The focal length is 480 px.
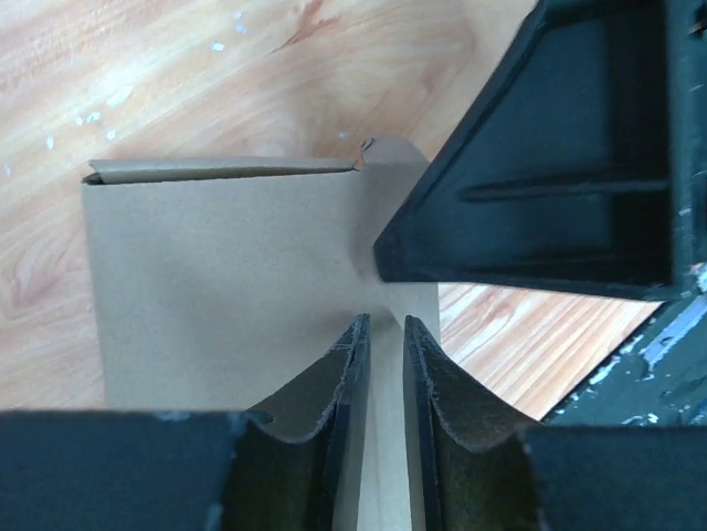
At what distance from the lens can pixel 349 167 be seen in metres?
0.189

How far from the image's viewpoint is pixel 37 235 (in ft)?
0.538

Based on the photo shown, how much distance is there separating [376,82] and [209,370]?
12.7 centimetres

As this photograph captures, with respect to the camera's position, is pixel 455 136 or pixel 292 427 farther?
pixel 455 136

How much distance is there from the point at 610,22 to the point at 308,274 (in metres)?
0.117

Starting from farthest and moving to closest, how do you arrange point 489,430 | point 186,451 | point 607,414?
point 607,414 > point 489,430 > point 186,451

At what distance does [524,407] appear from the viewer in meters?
0.220

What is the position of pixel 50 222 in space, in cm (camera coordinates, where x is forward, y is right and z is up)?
(16.5, -10.0, 1.4)

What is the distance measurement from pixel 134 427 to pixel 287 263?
0.451 ft

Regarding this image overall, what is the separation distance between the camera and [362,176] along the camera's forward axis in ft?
0.558

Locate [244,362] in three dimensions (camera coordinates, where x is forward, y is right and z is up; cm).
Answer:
(17.3, -3.8, -3.4)

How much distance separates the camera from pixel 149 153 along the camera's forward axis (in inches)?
6.76

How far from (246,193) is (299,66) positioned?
0.182ft

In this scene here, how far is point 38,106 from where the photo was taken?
0.162m

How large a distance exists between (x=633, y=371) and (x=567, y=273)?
16.6cm

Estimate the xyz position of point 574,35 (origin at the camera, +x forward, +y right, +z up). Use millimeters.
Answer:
(94, 45, 47)

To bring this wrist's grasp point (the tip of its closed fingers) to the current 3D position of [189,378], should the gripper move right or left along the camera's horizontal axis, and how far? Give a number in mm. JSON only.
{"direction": "left", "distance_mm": 68}

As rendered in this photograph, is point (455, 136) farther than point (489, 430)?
Yes

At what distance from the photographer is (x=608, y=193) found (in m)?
0.100

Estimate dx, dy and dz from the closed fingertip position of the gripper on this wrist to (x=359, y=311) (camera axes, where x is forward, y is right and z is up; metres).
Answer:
(0.025, -0.008, 0.002)

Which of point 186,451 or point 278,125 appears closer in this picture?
point 186,451

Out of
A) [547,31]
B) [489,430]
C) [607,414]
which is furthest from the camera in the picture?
[607,414]

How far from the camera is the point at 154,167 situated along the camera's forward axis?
172 mm

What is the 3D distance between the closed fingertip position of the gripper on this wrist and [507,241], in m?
0.049

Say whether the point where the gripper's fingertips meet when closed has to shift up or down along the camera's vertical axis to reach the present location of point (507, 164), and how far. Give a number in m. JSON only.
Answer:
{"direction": "up", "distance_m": 0.043}

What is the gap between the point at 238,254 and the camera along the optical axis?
0.170 meters

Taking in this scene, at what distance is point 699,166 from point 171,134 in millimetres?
160
